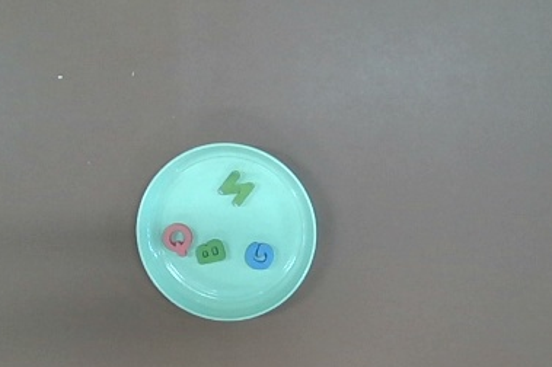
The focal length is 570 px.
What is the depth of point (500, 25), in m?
0.590
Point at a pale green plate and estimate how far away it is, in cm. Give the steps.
Position in the image: (292, 207)
Opposite edges: (136, 232), (316, 232)
Span in the image = 316 - 136 = 180 px
Real span: about 19.9 cm
Depth = focal length * real span / span in the image = 570 * 19.9 / 180 = 63.0 cm
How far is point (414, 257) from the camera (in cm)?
64.1
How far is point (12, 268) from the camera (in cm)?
66.3
